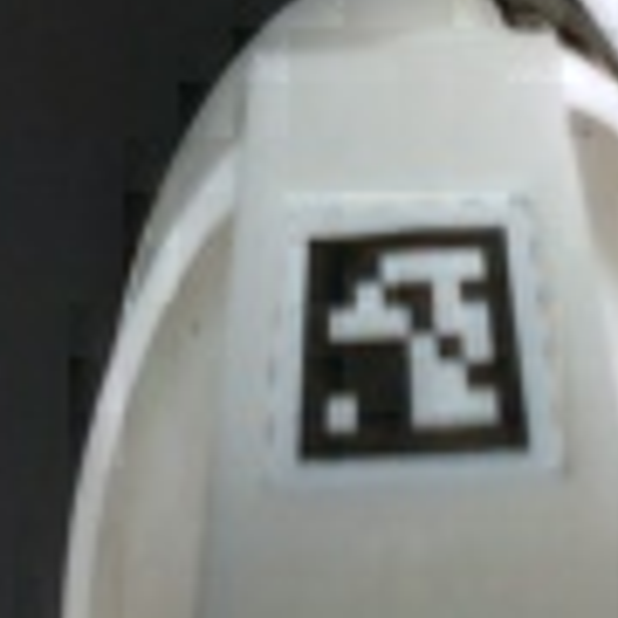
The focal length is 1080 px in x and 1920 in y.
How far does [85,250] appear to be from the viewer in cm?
16.4

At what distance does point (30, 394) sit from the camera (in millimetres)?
169

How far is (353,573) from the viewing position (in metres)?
0.079

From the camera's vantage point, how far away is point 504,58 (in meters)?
0.112

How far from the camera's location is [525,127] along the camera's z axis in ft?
0.345

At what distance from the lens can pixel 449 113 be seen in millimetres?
107

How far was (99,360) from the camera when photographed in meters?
0.168
